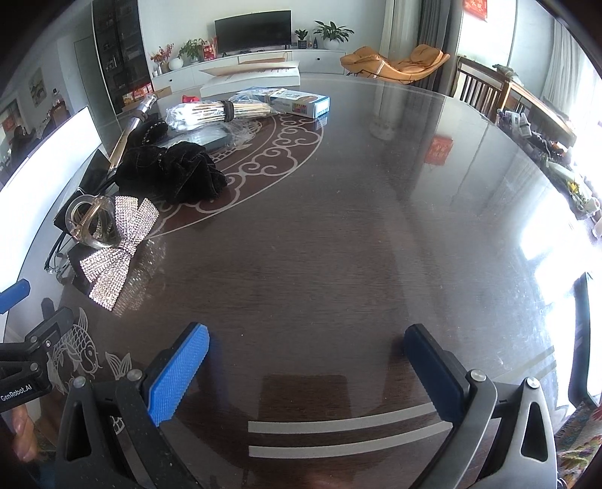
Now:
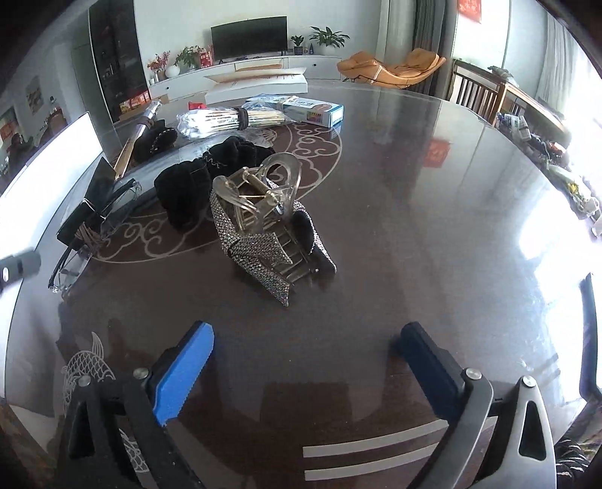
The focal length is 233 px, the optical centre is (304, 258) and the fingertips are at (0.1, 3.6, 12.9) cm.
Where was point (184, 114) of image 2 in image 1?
[172, 107]
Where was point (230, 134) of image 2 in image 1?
[217, 125]
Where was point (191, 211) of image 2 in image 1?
[171, 198]
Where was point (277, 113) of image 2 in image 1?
[263, 105]
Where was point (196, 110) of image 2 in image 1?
[185, 103]
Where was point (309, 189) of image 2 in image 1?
[282, 176]
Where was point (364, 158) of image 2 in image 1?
[356, 151]
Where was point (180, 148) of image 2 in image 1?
[170, 140]
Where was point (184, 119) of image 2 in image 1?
[172, 112]
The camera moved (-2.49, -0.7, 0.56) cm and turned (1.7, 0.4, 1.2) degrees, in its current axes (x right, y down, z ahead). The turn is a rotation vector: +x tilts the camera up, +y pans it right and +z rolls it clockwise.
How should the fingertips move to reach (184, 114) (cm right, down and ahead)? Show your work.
Same point in image 1: (172, 107)
Lens distortion: too large to triangulate
Depth: about 18.8 cm
Right of the camera: about -12.8 cm
Down from the camera: about -15.4 cm
From the fingertips = (right, down, depth) - fingertips = (-12.8, -15.4, 18.8) - (0.1, 3.6, 12.9) = (-12.9, -19.0, 5.9) cm
Between the fingers? no
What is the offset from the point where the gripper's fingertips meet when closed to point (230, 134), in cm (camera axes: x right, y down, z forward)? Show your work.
Same point in image 1: (217, 125)
Lens distortion: too large to triangulate
Depth: about 22.7 cm
Right of the camera: about -8.3 cm
Down from the camera: about -14.1 cm
From the fingertips = (right, down, depth) - fingertips = (-8.3, -14.1, 22.7) - (0.1, 3.6, 12.9) = (-8.4, -17.7, 9.8) cm
Between the fingers? no
